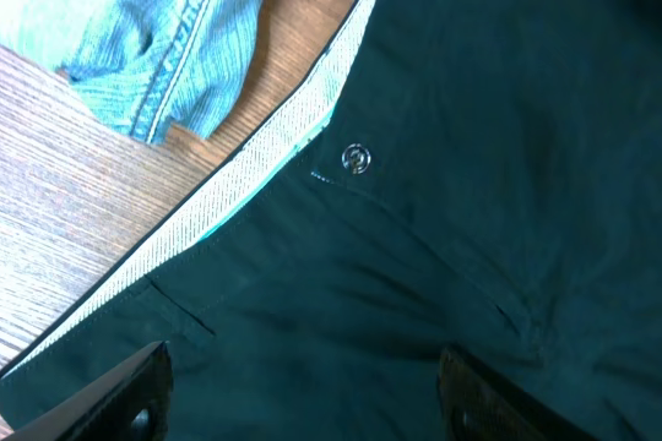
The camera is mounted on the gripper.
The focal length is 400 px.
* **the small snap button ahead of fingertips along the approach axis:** 13.6 cm
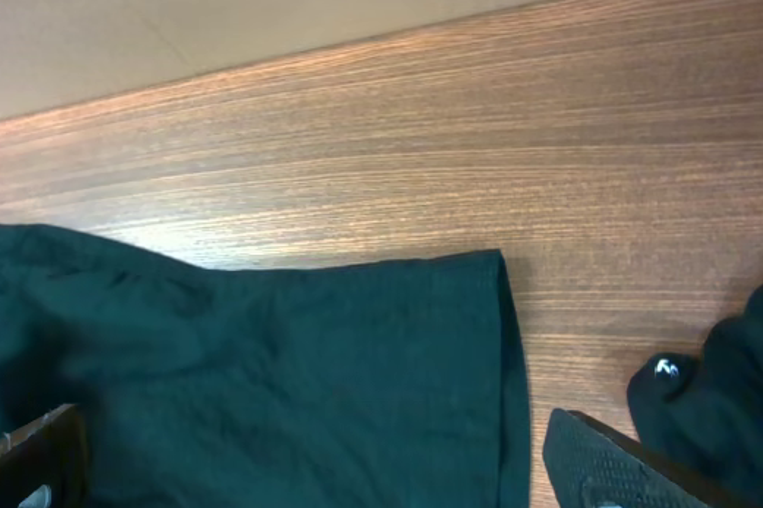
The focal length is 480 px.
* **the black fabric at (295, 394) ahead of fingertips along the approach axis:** 18.6 cm
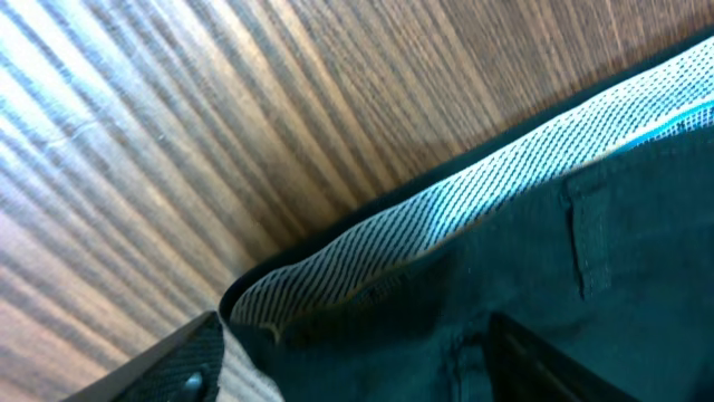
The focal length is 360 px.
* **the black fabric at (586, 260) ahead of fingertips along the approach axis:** 2.7 cm
